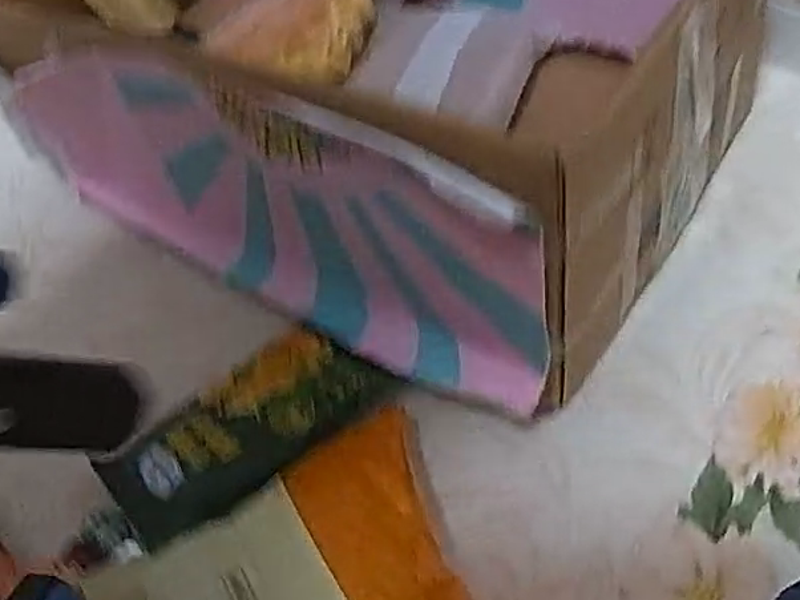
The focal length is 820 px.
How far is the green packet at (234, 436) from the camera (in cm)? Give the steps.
Physical size ≈ 8.2 cm
Endpoints: (124, 512), (354, 356)
Size in pixels = √((354 - 124)² + (512 - 356)²) = 278 px
Distance from the camera = focal length × physical size / size in pixels = 820 × 8.2 / 278 = 24.2 cm
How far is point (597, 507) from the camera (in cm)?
22.0
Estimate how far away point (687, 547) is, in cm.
20.9
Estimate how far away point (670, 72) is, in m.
0.18
